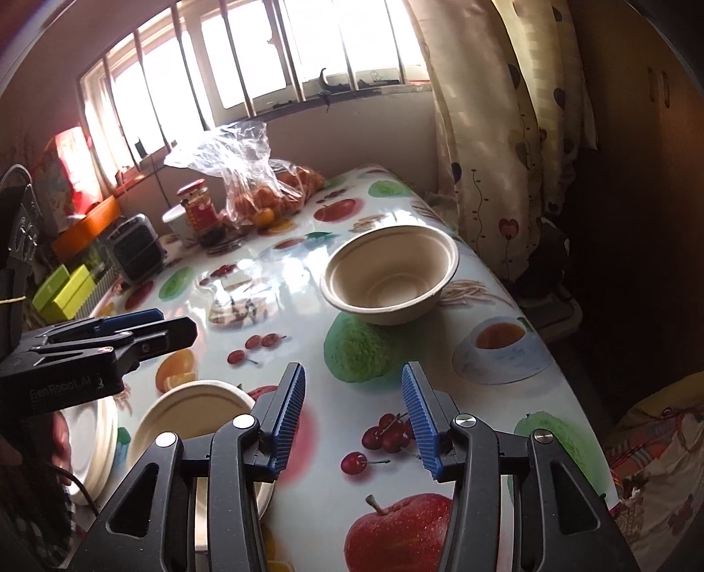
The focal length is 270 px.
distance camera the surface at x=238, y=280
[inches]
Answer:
~14.6 inches
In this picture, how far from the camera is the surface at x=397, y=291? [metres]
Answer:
~0.278 metres
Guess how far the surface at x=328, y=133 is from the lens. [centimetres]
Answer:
~60.7 centimetres
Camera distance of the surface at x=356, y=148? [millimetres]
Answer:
~638 millimetres
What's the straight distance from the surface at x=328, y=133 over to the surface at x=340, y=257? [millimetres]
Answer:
~505 millimetres
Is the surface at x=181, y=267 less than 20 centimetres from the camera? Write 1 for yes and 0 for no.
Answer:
0
